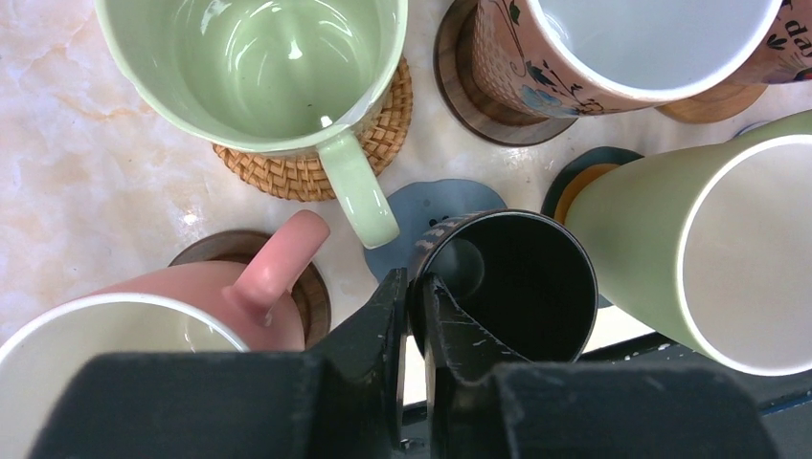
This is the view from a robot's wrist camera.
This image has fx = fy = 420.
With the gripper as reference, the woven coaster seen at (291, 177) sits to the left.
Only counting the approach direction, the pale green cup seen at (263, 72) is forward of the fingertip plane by 10.2 cm.
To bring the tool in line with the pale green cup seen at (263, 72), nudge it left.
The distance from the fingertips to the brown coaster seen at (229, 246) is 11.3 cm.
